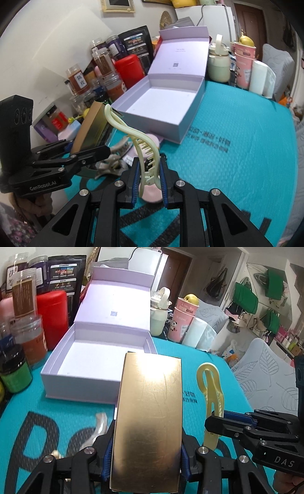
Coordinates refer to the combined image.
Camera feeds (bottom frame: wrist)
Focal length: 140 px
### camera to the surface at (123, 401) distance pls
0.088m

### How far away does the surface at (168, 409) sit from the point where this was shot?
0.090m

### Check whether the distance from the camera to the gold box @ (148, 419) is below 0.15m. Yes or no?
yes

### Camera-wise, the surface at (30, 432) or the surface at (240, 375), which is closer?
the surface at (30, 432)

### So how far away from us is the surface at (241, 320) in this picture?
1.710m

### What's the camera depth reading for the surface at (35, 458)?
0.120m

### From the camera, how far is the surface at (158, 317)?
0.480m

### Find the distance between the surface at (158, 317) and the gold box @ (148, 419).
0.454m

